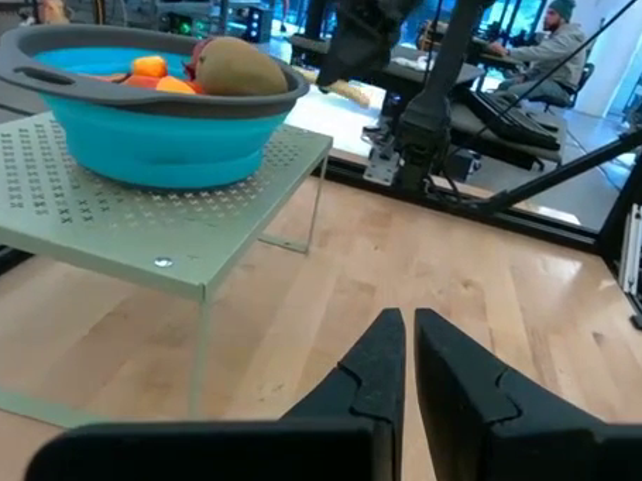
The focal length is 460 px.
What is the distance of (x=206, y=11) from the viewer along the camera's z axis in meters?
4.764

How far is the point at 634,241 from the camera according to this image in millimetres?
698

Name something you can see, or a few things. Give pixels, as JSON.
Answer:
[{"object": "seated person", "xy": [550, 43]}]

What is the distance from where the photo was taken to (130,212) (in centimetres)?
30.1

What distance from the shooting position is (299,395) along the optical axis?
0.389m

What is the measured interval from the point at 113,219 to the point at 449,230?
0.556 m

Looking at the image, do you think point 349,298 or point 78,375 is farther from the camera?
point 349,298

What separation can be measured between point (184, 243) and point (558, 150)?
1065 millimetres

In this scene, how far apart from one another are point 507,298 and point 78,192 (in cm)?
50.1

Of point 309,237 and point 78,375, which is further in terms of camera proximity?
point 309,237

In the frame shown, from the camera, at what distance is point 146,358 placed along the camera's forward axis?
0.397 metres

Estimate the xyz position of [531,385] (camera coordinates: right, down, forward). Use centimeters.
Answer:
(3.2, 2.2, 6.6)

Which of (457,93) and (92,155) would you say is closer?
(92,155)

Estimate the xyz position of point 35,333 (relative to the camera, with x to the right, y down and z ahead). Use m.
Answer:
(-0.236, 0.078, 0.400)

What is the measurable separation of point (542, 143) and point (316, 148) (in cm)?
83.5

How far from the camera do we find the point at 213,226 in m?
0.304

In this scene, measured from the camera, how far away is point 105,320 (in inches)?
16.78

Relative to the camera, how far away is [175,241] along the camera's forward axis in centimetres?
28.1
